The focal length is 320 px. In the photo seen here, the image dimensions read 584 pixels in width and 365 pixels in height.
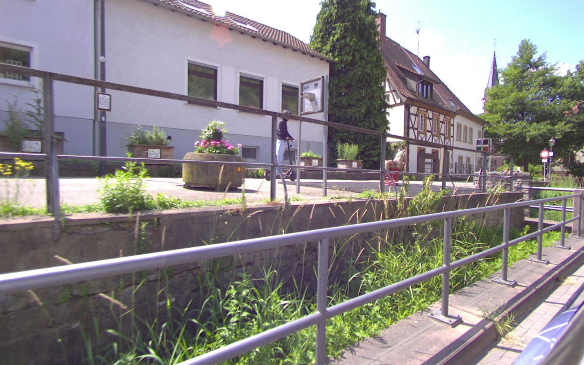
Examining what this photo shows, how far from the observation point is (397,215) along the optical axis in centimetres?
485

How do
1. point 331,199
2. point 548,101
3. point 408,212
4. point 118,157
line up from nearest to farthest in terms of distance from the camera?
1. point 118,157
2. point 331,199
3. point 408,212
4. point 548,101

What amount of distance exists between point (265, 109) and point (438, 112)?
2579 centimetres

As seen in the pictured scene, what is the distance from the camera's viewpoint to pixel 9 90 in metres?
9.76

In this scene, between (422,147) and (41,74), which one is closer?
(41,74)

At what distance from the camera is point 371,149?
19.5 meters

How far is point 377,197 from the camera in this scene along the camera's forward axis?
470 cm

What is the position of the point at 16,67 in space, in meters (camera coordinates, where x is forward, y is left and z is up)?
(2.10, 1.83, 0.74)

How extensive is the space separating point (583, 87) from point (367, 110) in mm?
31915

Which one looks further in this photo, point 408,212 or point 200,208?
point 408,212

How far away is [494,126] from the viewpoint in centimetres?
3519

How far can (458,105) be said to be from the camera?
2804 cm

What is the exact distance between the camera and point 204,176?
15.6 feet

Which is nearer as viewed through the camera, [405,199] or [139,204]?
[139,204]

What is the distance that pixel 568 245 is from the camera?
6417 millimetres

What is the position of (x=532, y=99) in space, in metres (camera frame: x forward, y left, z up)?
(35.91, -26.76, 8.88)

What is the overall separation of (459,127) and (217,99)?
31.5 m

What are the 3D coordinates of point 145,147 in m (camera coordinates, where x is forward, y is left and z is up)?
(7.93, 3.65, 0.84)

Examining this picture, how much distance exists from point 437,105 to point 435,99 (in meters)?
1.67

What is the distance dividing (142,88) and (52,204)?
117cm

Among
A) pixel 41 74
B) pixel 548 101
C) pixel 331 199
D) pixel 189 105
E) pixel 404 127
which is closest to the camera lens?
pixel 41 74

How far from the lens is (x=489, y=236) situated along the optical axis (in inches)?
270

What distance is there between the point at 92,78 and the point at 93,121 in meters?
10.8
